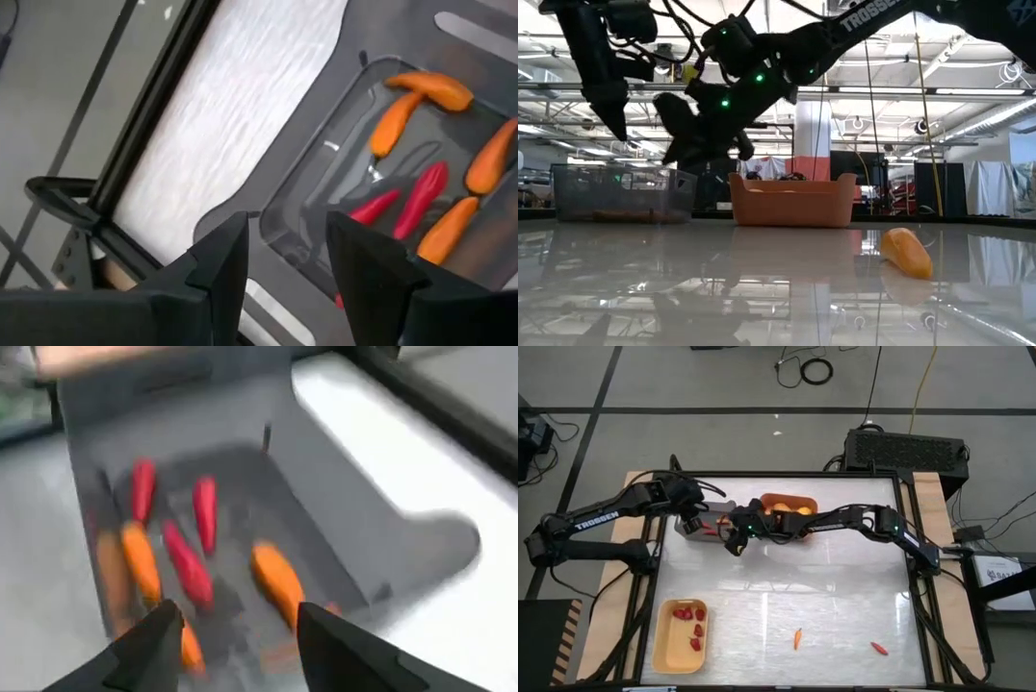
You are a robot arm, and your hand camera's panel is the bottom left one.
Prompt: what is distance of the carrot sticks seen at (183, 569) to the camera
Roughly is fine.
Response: Its depth is about 22 cm.

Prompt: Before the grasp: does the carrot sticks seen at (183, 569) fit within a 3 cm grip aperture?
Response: yes

